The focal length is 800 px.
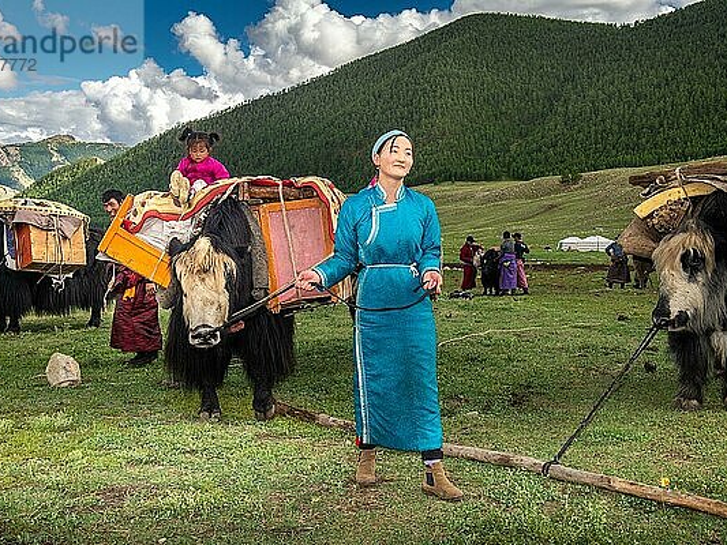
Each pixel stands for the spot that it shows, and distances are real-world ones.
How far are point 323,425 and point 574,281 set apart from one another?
14461mm

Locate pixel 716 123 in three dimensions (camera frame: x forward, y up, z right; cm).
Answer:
(7390, 1368, 3234)

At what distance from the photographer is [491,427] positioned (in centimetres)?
498

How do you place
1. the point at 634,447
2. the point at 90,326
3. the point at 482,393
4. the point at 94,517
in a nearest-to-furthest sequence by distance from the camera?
1. the point at 94,517
2. the point at 634,447
3. the point at 482,393
4. the point at 90,326

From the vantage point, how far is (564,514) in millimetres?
3251

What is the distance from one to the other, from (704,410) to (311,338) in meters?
4.80

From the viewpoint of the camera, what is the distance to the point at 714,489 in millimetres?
3594

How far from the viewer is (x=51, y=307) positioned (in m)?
10.9

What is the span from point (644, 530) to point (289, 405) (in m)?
2.88

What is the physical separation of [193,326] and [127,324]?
328 cm

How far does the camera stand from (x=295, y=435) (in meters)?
4.74

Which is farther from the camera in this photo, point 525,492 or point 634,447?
point 634,447

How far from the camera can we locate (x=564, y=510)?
3.30 m

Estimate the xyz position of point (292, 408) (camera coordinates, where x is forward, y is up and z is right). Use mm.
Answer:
(5281, -897, -469)

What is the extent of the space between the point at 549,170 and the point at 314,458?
7652 centimetres

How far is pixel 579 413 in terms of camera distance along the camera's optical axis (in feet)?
17.6

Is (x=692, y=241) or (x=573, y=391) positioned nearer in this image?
(x=692, y=241)

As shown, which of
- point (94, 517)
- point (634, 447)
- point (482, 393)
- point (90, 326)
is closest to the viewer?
point (94, 517)

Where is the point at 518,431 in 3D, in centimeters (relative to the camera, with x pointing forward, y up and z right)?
(485, -96, 94)

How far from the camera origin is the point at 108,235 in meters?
5.82

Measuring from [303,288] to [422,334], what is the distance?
58 cm

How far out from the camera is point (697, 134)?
73552mm
